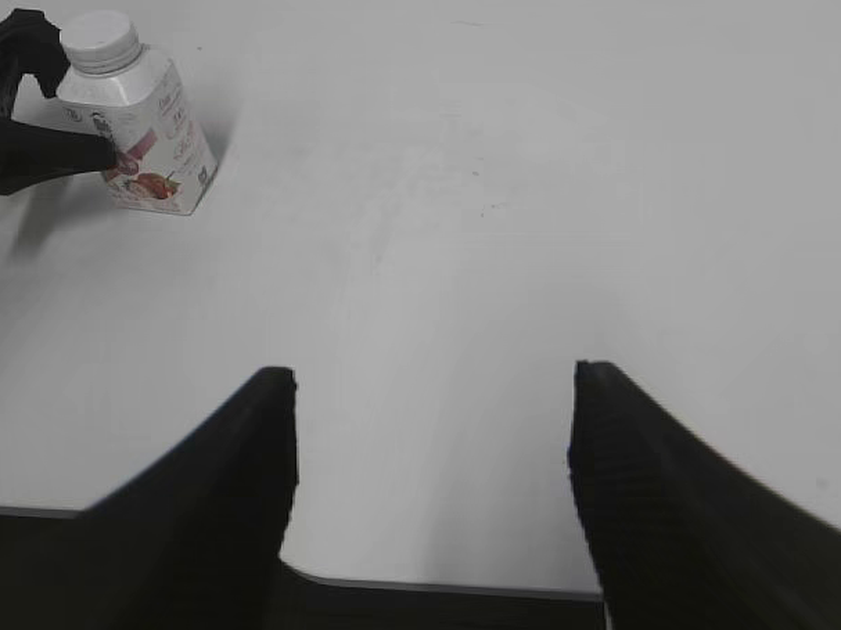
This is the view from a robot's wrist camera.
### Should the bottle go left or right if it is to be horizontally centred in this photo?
right

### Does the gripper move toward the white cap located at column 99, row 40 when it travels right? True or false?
false

